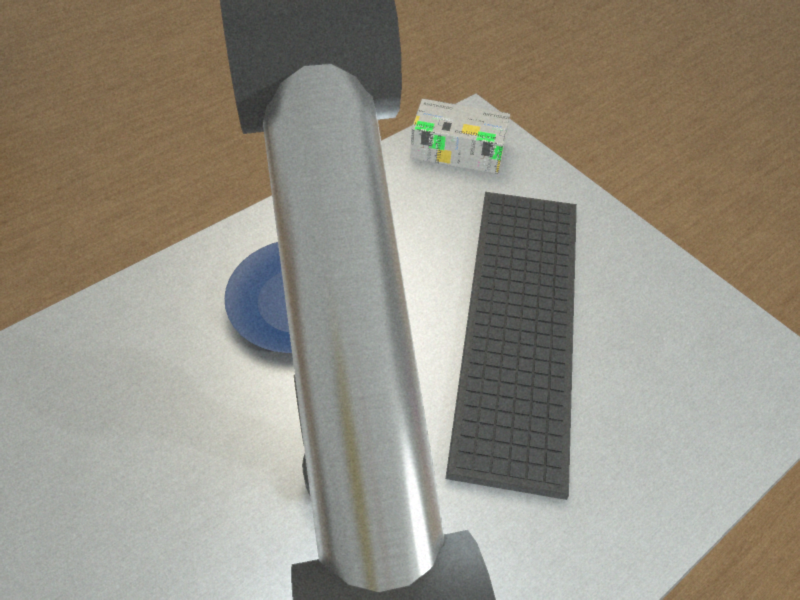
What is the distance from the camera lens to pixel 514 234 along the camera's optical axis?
96.0 cm

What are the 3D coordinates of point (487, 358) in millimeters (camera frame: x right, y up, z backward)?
(103, -69, -836)

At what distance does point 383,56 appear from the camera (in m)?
0.290

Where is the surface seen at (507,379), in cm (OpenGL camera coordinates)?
(12.4, -9.2, -81.9)

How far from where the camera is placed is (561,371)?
82.8 centimetres

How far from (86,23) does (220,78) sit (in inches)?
24.05

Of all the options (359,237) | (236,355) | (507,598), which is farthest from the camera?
(236,355)

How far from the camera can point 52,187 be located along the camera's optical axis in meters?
2.063

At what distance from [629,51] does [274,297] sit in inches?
83.56

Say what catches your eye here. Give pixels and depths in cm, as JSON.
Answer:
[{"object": "keyboard", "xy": [518, 350], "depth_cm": 84.7}]

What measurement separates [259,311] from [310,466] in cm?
63.1

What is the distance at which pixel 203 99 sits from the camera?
232.3 centimetres

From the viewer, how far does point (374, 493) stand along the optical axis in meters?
0.254

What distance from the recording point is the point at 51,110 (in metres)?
2.269

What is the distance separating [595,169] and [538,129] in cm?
23.9

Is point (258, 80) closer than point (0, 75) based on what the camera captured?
Yes

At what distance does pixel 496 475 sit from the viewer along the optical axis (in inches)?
29.58

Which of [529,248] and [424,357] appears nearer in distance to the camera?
[424,357]
